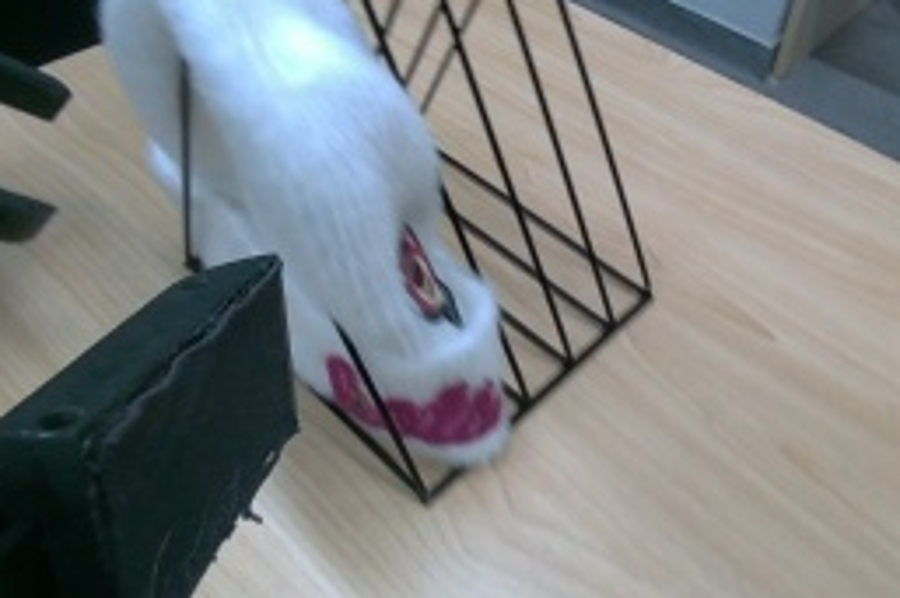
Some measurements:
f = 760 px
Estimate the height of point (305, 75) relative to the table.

It's 173 mm up.

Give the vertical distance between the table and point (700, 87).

It's 0 mm up.

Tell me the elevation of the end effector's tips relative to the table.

The drop is 227 mm.

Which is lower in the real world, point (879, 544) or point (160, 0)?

Point (879, 544) is lower.

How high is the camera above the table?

The camera is at 311 mm.

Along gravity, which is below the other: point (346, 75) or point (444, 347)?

It's point (444, 347).

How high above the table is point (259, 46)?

Its height is 179 mm.

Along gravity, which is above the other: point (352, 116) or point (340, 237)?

It's point (352, 116).

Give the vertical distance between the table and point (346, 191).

It's 146 mm up.

